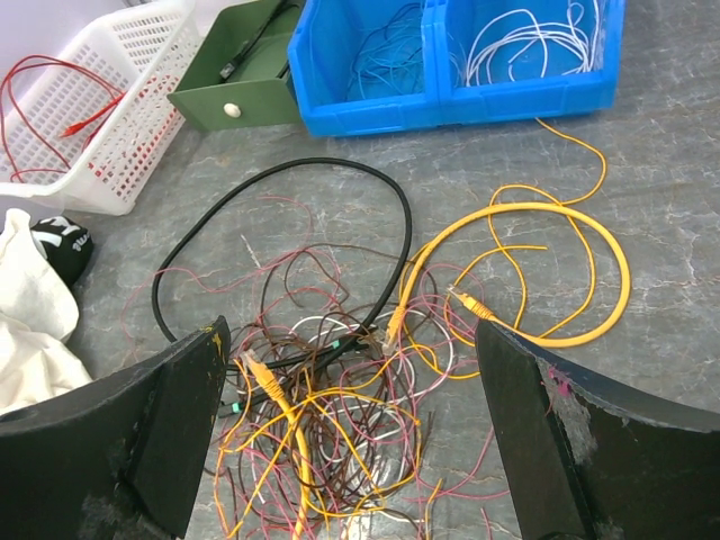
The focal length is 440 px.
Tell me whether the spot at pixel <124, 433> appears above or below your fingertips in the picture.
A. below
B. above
A
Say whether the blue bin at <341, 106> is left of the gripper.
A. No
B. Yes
B
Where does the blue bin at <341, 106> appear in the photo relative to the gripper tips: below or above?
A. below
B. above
B
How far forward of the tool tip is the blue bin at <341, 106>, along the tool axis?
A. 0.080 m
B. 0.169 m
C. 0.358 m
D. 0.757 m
C
